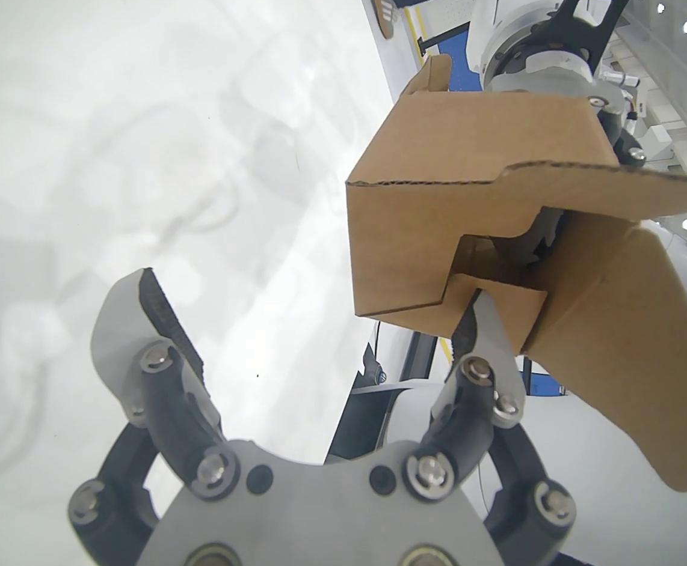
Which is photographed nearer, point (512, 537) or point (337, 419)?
point (512, 537)

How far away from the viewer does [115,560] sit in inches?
2.05

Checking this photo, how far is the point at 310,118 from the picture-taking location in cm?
34.9

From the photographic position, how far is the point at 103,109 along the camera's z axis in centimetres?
16.8

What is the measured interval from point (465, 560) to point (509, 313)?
0.096 meters

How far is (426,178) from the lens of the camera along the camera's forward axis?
0.088m

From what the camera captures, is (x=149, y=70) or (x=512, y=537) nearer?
(x=512, y=537)

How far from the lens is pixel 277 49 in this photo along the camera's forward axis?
0.298 m

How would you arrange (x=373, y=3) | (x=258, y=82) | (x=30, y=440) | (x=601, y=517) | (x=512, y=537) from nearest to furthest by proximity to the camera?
(x=512, y=537) < (x=30, y=440) < (x=258, y=82) < (x=601, y=517) < (x=373, y=3)

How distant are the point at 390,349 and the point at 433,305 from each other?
1.901 meters

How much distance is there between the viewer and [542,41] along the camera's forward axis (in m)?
0.173

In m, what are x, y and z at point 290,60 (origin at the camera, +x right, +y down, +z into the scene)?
(-0.060, -0.258, 0.317)

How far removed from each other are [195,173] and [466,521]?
262mm

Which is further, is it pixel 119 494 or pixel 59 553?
pixel 59 553

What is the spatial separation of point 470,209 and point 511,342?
0.074 metres

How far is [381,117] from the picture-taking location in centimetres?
52.2

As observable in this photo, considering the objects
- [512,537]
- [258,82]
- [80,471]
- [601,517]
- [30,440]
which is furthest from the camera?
[601,517]

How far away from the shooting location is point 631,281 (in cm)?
7.8

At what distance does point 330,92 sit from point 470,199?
0.385 metres

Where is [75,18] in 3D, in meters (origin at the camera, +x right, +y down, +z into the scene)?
(-0.169, -0.168, 0.149)

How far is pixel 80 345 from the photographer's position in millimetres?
162

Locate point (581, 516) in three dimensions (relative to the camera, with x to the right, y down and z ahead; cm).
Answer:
(28.0, 27.4, 32.6)

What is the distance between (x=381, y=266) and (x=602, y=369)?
0.083 m
